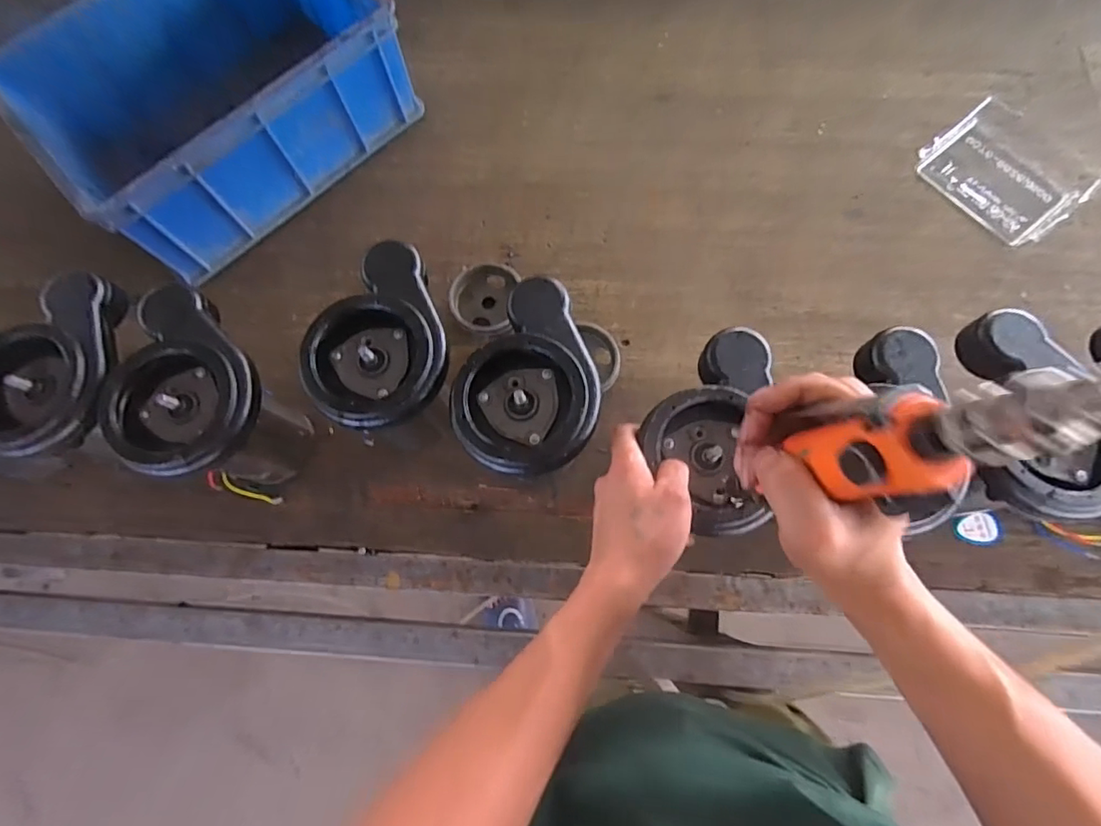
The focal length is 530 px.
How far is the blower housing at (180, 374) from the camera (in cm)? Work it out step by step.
Edges: (179, 283), (179, 476)
True size ≈ 16.8 cm
Size in pixels = 476 - 283 = 193 px
Depth = focal length · true size / size in pixels = 530 · 16.8 / 193 = 46.1 cm
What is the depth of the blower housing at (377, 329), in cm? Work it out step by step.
Edges: (380, 241), (378, 428)
True size ≈ 16.4 cm
Size in pixels = √((380 - 378)² + (428 - 241)²) = 187 px
Depth = focal length · true size / size in pixels = 530 · 16.4 / 187 = 46.5 cm
